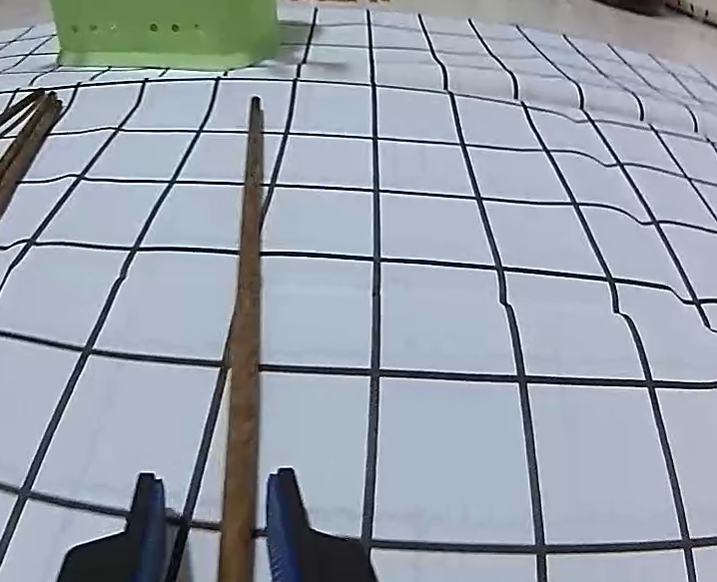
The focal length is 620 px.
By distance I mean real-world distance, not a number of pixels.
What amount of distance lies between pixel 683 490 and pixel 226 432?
11.8cm

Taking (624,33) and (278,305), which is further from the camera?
(624,33)

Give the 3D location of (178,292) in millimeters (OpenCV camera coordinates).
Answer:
(-54, 0, 179)

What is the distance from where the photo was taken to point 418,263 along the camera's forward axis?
0.644 ft

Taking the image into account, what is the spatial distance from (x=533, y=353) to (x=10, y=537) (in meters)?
0.14

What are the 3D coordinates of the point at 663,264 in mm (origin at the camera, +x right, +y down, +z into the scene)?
(115, -12, 210)

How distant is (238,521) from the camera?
123mm

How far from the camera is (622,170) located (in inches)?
10.43

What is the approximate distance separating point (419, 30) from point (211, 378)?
0.34m

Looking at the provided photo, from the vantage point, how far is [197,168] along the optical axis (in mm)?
239

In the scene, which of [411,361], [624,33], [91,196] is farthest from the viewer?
[624,33]

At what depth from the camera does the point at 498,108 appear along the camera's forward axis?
0.30 m

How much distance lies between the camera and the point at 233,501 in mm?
127

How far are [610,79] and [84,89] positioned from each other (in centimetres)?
32.7

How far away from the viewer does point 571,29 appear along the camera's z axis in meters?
0.47

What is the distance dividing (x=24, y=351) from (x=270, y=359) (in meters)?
0.07

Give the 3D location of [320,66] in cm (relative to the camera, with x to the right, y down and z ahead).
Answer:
(-1.7, -12.5, 32.9)

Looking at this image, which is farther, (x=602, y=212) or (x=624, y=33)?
(x=624, y=33)

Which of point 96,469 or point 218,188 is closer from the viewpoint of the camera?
point 96,469

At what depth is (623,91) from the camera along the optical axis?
34.6 centimetres

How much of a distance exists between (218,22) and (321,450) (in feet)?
0.87

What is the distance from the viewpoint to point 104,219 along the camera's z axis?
8.15 inches

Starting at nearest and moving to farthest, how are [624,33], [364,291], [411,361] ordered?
[411,361]
[364,291]
[624,33]
